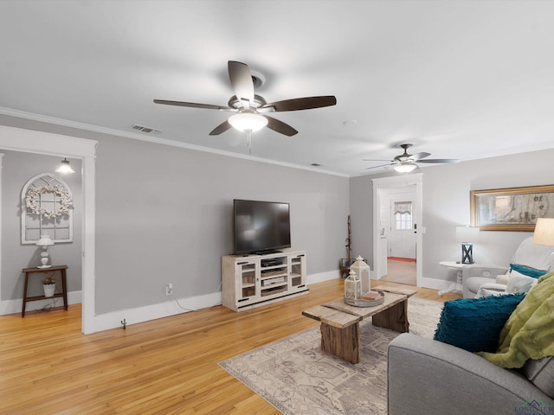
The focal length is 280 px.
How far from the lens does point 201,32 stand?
169 centimetres

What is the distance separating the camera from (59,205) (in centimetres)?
466

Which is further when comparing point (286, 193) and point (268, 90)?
point (286, 193)

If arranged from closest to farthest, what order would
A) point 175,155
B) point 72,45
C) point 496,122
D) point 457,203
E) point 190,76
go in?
1. point 72,45
2. point 190,76
3. point 496,122
4. point 175,155
5. point 457,203

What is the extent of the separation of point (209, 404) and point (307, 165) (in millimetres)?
4519

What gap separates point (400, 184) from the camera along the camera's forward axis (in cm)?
589

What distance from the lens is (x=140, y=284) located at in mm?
3678

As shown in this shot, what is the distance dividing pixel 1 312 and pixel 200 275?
115 inches

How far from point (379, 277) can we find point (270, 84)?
17.5ft

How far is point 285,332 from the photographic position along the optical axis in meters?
3.33

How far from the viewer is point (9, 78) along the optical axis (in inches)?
87.6

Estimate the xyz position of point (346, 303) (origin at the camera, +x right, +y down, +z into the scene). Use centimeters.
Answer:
(71, 98, 282)

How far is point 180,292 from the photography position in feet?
13.2

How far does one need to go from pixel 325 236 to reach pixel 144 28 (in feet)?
17.2

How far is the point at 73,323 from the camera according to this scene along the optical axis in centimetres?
368

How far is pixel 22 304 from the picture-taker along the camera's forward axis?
164 inches

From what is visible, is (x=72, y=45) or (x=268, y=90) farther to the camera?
(x=268, y=90)

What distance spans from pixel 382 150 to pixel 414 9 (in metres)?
3.10

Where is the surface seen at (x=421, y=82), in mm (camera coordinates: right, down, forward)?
(1205, -1039, 2307)

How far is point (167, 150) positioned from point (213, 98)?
1.72 m

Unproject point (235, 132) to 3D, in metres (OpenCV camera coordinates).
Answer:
(-0.54, -0.99, 3.67)

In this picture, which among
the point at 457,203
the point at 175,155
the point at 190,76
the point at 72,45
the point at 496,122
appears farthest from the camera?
the point at 457,203

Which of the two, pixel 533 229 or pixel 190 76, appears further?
pixel 533 229
